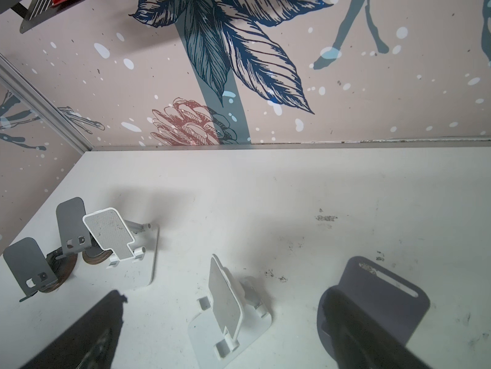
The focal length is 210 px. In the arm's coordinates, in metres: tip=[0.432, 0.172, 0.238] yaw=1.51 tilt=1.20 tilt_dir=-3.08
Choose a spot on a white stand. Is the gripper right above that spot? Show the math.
White stand: at (233, 319)
Spot straight below the gripper: (277, 348)
Offset right in the picture: about -0.029 m
Offset up in the picture: about 0.014 m
Picture right, in the arm's axes = (cos(yaw), sin(yaw)) = (cos(1.51), sin(1.51)) = (0.061, 0.998)
Picture up, in the arm's axes = (-sin(yaw), cos(yaw)) = (-0.998, 0.061)
Move = offset right * picture right + offset up * picture up = -0.029 * (0.061, 0.998) + 0.014 * (-0.998, 0.061) = (-0.016, -0.028) m
New position = tip + move = (0.432, 0.172) + (-0.016, -0.028) = (0.416, 0.144) m
Distance to move = sqrt((-0.016)^2 + (-0.028)^2) = 0.032 m
Lined up (within 0.02 m)? 0.032 >= 0.02, so no
